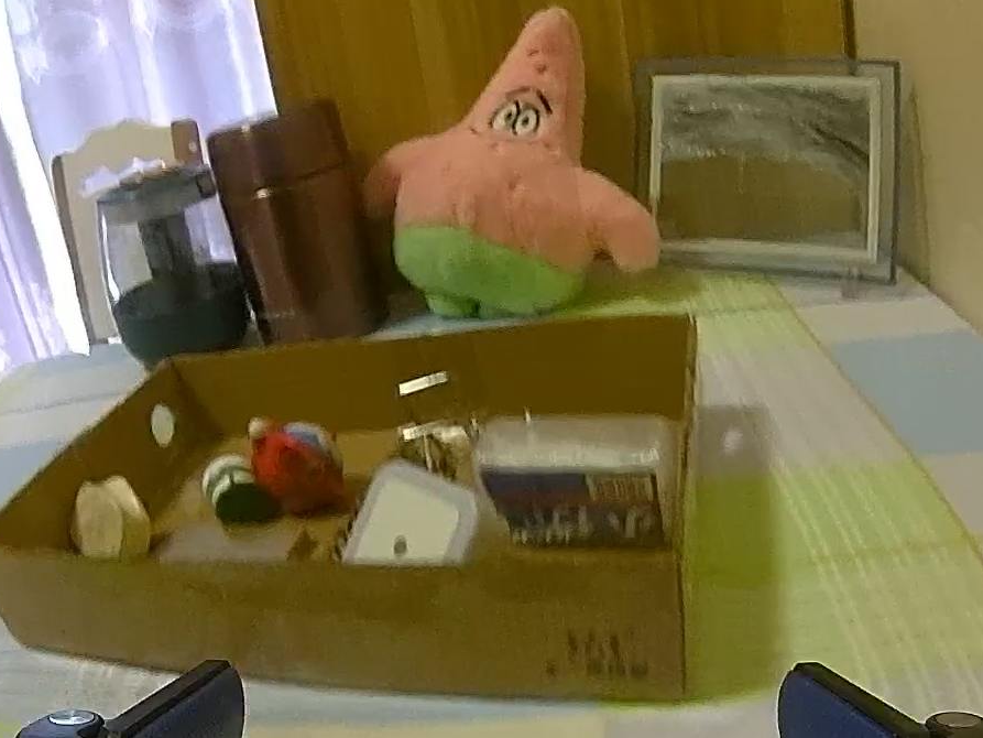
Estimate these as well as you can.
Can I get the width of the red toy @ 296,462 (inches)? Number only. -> 1.8
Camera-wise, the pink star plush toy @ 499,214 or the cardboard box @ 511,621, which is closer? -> cardboard box
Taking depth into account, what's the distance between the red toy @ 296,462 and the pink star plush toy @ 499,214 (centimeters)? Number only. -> 25.1
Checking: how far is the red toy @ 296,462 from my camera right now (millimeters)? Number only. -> 410
